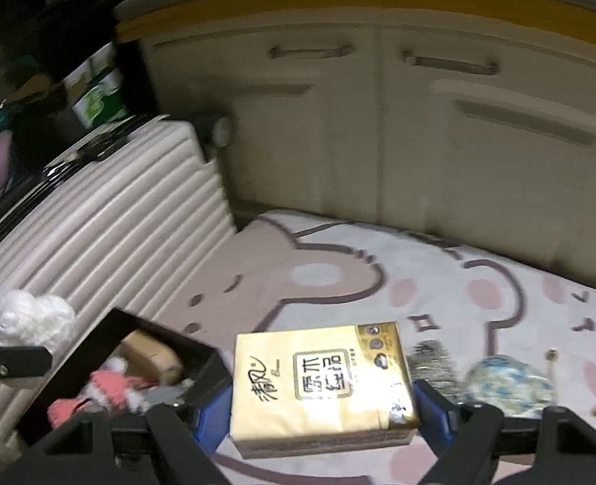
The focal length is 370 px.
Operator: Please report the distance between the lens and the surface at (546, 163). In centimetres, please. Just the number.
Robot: 35.7
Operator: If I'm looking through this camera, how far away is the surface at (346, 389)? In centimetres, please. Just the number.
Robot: 11.0
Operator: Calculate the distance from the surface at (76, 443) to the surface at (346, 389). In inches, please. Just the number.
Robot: 3.2
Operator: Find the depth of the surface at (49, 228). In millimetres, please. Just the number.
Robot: 332
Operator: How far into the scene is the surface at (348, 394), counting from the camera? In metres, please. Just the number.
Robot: 0.108
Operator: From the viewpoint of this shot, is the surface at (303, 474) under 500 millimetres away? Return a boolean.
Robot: True
